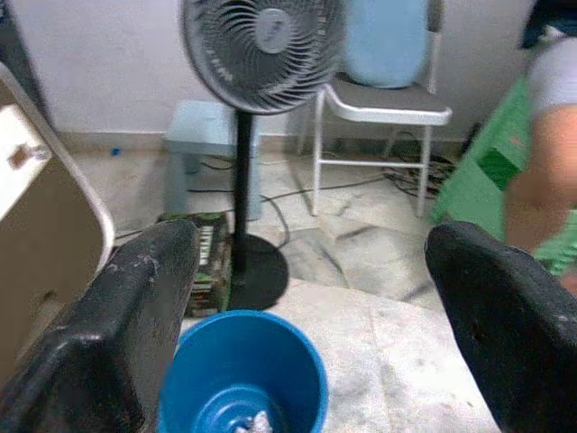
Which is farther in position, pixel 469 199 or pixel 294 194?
pixel 294 194

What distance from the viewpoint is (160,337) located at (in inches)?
2.95

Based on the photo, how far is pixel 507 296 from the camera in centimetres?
6.7

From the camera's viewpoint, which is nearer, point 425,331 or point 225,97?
point 225,97

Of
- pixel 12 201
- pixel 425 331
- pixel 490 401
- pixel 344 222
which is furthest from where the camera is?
pixel 344 222

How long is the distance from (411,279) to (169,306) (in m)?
1.09

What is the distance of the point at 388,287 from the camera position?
1.06 m

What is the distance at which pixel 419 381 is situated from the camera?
86.7 centimetres

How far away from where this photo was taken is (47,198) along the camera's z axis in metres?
0.31

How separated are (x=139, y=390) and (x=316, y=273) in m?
1.01

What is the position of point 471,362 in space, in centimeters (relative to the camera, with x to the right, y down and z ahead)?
(3.9, 3.2, 8.0)

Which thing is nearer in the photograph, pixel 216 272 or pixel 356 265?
pixel 216 272

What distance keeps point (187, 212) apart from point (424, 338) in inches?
31.19

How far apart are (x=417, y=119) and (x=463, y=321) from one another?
1117 mm

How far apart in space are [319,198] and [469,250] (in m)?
1.23

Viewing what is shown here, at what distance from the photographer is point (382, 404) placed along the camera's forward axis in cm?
81.6

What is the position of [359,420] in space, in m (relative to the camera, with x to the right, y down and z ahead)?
(0.146, 0.446, 0.787)

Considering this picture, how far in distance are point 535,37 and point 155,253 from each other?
109.1 cm

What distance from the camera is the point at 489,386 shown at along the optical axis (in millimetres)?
73

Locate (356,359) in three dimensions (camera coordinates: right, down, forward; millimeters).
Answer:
(157, 351, 884)

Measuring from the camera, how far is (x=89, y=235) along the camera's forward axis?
0.36 meters

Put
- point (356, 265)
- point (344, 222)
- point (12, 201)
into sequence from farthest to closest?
point (344, 222)
point (356, 265)
point (12, 201)

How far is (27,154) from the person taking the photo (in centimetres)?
29.4
